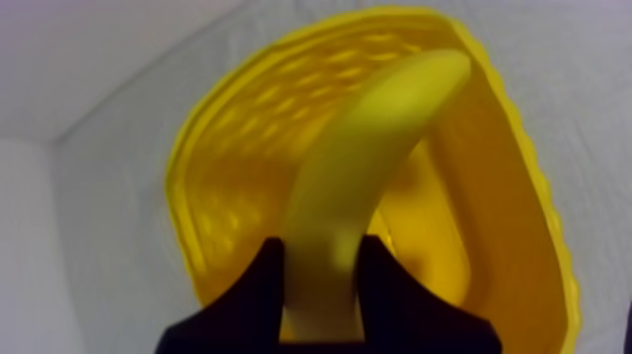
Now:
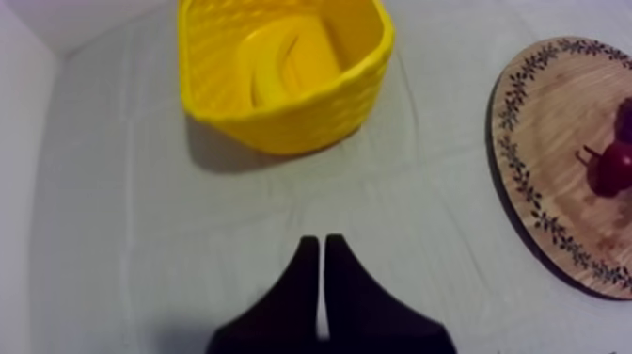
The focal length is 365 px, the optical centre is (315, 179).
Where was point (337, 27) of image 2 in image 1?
[444, 139]
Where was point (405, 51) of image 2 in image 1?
[545, 163]
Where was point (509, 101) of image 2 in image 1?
out of view
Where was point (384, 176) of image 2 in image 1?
out of view
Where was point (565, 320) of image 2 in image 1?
out of view
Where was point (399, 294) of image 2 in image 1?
out of view
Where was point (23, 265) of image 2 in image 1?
out of view
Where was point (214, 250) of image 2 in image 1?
out of view
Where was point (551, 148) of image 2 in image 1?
out of view
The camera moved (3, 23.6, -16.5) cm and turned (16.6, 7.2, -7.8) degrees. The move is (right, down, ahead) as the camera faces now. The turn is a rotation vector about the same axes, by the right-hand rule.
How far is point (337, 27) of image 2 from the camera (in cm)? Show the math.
In image 1: (444, 139)
Lens distortion: too large to triangulate
Estimated depth: about 41.1 cm
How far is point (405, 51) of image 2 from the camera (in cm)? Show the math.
In image 1: (545, 163)
Lens distortion: too large to triangulate
Estimated depth: about 41.3 cm
